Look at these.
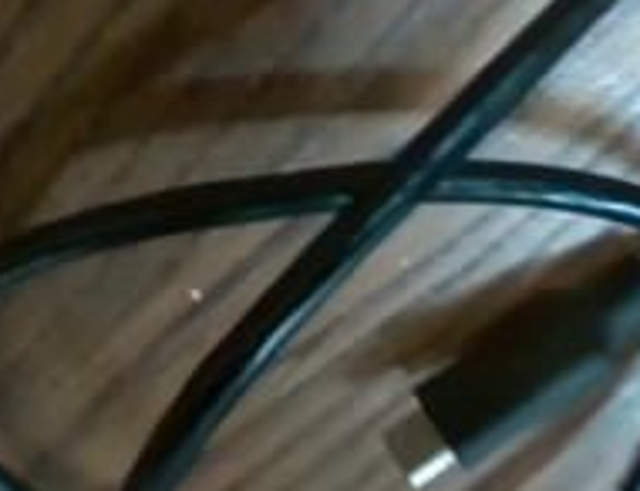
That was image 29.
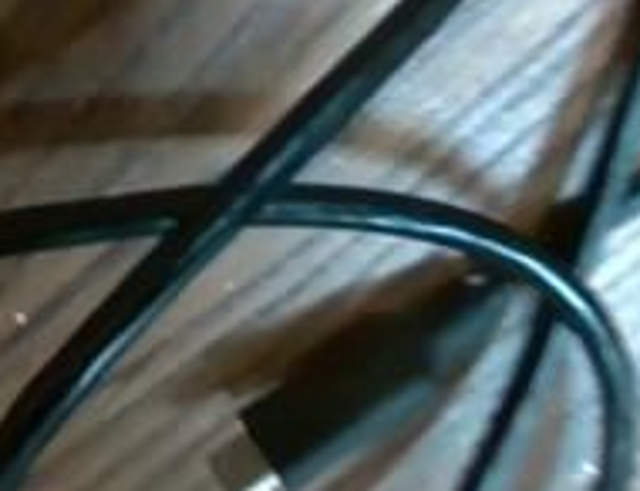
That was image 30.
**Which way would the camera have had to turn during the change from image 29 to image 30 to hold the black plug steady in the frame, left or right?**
Left.

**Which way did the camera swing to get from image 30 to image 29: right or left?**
Left.

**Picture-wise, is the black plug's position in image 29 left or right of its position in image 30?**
Right.

